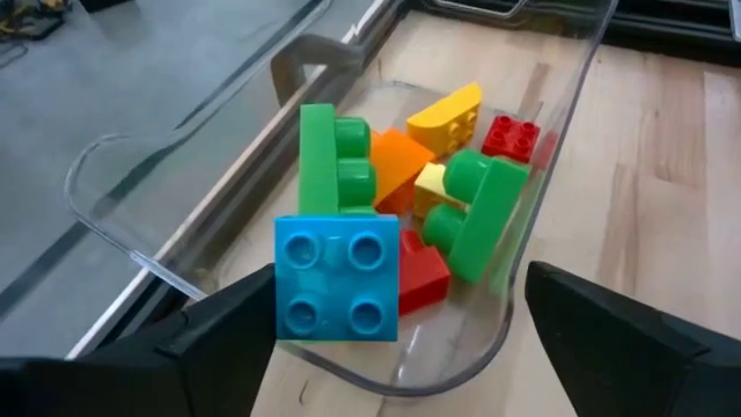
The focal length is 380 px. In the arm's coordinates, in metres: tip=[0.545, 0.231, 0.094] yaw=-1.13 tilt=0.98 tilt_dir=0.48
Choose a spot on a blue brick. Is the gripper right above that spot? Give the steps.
Blue brick: pixel (337, 279)
Where the gripper would land: (408, 277)
Offset right in the image ≈ -0.018 m
Offset up in the image ≈ -0.006 m
Image right, in the arm's axes = (cos(yaw), sin(yaw)) = (cos(-1.13), sin(-1.13)) = (0.427, -0.904)
Image up, in the arm's axes = (-sin(yaw), cos(yaw)) = (0.904, 0.427)
Move = offset right × image right + offset up × image up = -0.018 × (0.427, -0.904) + (-0.006) × (0.904, 0.427) = (-0.013, 0.014) m
Goal = tip + move = (0.545, 0.231) + (-0.013, 0.014) = (0.532, 0.245) m
Length of the move = √((-0.013)² + 0.014²) = 0.019 m
Lined up (within 0.02 m)? 0.019 < 0.02, so yes
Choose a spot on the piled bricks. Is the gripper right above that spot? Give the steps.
Piled bricks: pixel (446, 184)
Where the gripper would land: (408, 277)
Offset right in the image ≈ 0.024 m
Offset up in the image ≈ 0.076 m
Image right, in the arm's axes = (cos(yaw), sin(yaw)) = (cos(-1.13), sin(-1.13)) = (0.427, -0.904)
Image up, in the arm's axes = (-sin(yaw), cos(yaw)) = (0.904, 0.427)
Move = offset right × image right + offset up × image up = 0.024 × (0.427, -0.904) + 0.076 × (0.904, 0.427) = (0.079, 0.011) m
Goal = tip + move = (0.545, 0.231) + (0.079, 0.011) = (0.624, 0.242) m
Length of the move = √(0.079² + 0.011²) = 0.080 m
Lined up (within 0.02 m)? 0.080 ≥ 0.02, so no
